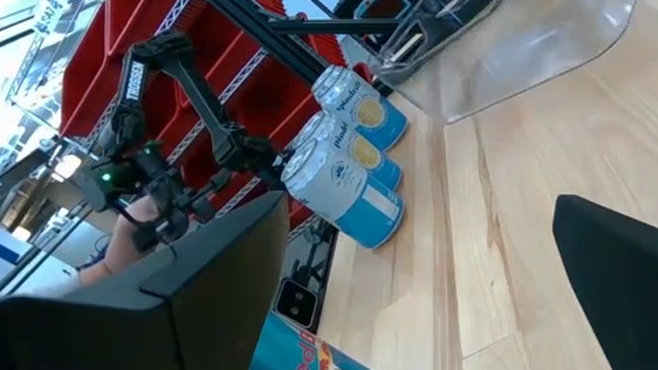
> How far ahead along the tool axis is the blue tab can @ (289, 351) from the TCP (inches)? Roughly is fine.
3 in
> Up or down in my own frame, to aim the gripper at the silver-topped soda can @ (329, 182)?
down
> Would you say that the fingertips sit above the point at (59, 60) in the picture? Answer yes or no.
no
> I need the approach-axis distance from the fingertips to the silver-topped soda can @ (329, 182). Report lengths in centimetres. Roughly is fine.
29 cm
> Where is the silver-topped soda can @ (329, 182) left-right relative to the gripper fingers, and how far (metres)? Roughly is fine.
0.06 m left
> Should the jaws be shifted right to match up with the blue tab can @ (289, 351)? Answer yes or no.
no
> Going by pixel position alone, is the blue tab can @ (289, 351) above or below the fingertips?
below
